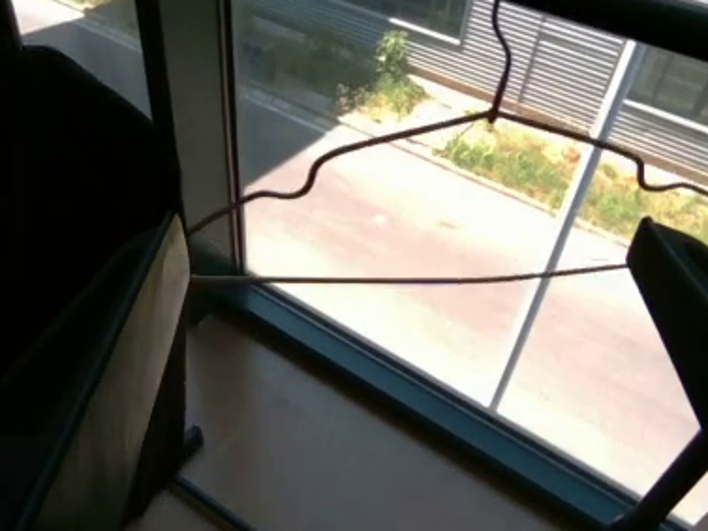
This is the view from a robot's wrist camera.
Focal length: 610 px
What is the true 3D distance from the spot at pixel (329,468) to the spot at pixel (258,479) (feet)?
Answer:
0.5
Could you work out the distance between the spot at pixel (523,428) and the spot at pixel (521,419) (feet)?
Answer:
0.1
the depth at the spot at pixel (344,430) (feet)?
Answer:
4.4
How far is the spot at pixel (521,419) from where the picture was taken (feet)?
Answer:
4.6
